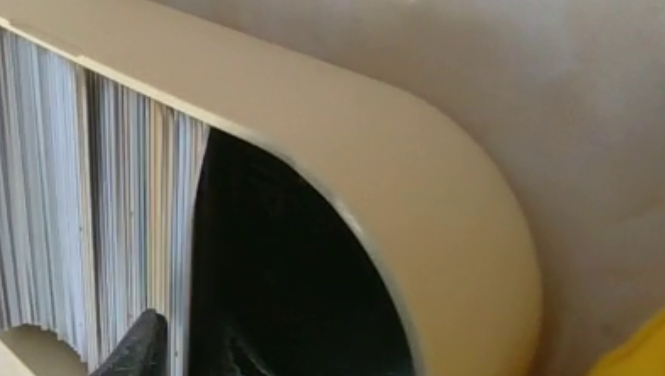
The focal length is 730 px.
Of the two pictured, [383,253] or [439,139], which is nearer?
[383,253]

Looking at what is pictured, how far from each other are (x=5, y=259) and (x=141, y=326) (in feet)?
0.27

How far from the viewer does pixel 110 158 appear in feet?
0.49

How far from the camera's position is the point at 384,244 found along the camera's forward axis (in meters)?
0.10

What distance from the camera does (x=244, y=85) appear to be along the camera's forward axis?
0.406 ft

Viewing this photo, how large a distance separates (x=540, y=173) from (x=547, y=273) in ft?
0.06

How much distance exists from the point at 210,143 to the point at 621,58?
0.07 m

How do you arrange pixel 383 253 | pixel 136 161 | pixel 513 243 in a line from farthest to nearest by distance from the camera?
pixel 136 161 → pixel 513 243 → pixel 383 253

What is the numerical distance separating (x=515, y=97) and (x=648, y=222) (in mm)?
28

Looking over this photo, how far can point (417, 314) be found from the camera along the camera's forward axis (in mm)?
100

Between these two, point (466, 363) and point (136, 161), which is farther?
point (136, 161)

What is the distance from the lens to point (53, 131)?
0.521ft

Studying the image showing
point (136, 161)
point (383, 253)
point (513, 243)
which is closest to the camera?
point (383, 253)

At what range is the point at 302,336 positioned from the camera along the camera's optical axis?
0.509 feet

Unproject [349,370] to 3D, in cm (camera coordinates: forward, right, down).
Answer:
(15.2, 0.3, 3.7)

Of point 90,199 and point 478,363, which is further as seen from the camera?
point 90,199

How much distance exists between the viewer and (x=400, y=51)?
14.0cm

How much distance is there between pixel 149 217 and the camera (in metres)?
0.15

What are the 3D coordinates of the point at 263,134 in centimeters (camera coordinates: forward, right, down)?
(10.8, -1.1, -0.8)

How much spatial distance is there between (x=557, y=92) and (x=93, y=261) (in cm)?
10.4

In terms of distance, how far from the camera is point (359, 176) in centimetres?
10.7

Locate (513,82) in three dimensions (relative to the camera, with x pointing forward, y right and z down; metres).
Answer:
(0.128, 0.029, -0.017)

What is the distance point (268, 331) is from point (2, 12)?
8.9cm
